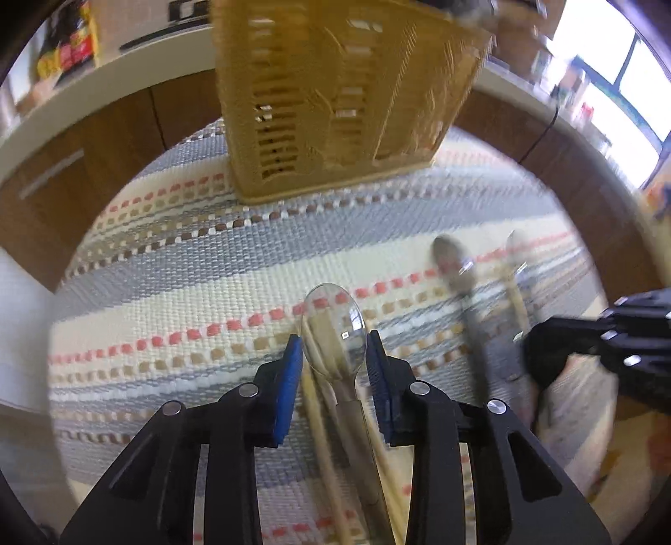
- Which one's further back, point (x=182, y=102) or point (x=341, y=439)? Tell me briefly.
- I'd go with point (x=182, y=102).
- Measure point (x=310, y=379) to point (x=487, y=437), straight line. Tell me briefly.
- approx 92mm
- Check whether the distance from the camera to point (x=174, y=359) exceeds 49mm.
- yes
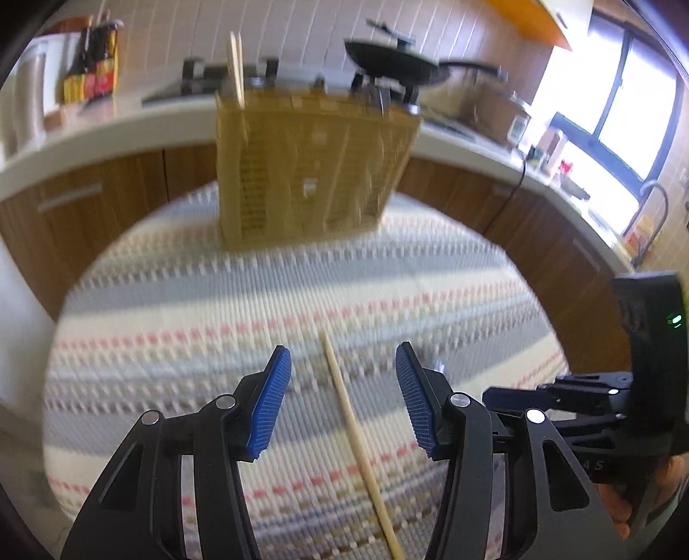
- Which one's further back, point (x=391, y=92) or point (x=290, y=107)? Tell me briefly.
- I'd go with point (x=391, y=92).
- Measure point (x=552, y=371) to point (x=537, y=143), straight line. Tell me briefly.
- approx 1286mm
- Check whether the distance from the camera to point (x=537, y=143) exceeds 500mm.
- yes
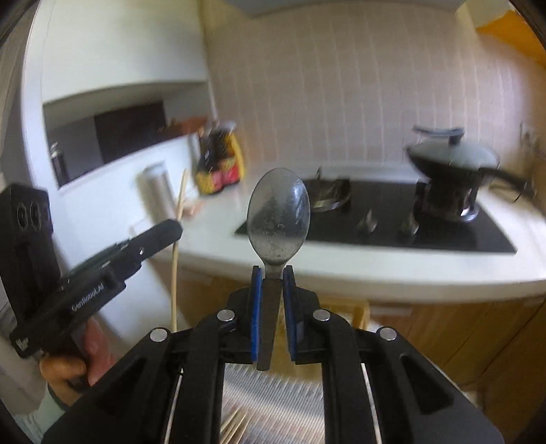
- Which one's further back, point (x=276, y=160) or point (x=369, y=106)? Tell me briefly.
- I'd go with point (x=276, y=160).
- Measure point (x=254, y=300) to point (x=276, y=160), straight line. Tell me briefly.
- approx 904mm
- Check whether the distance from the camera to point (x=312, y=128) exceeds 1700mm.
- no
